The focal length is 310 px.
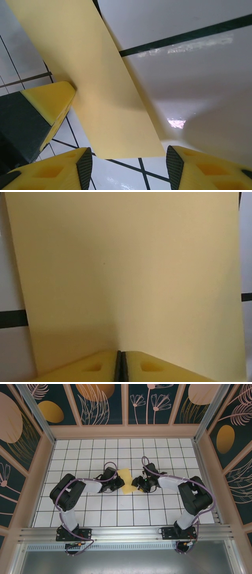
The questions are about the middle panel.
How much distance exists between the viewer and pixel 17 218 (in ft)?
0.22

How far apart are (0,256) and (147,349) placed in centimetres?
5.9

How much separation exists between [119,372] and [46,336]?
0.82 inches

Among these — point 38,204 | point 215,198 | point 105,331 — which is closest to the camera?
point 38,204

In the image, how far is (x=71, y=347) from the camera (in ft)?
0.28

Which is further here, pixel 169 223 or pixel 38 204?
pixel 169 223

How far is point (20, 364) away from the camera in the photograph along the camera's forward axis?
0.251 feet

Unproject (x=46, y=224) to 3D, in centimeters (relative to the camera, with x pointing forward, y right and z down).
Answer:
(7.2, -1.9, -1.5)

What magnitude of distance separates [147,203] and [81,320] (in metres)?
0.04

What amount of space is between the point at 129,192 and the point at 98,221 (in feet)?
0.04

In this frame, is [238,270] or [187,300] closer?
[187,300]

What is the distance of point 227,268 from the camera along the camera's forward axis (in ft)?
0.43

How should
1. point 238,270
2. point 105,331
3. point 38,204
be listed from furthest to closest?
point 238,270 → point 105,331 → point 38,204

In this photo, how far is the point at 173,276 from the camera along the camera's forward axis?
0.355ft

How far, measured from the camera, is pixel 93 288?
0.280ft

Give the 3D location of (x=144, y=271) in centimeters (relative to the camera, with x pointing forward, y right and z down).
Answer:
(9.8, 0.6, -0.5)

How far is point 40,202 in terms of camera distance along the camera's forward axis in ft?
0.23

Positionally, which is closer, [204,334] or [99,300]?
[99,300]

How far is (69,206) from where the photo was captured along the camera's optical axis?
7.4cm

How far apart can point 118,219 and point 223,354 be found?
89mm

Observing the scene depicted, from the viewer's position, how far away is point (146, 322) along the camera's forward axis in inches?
4.07

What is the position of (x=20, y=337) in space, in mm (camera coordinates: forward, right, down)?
(75, -25, 12)
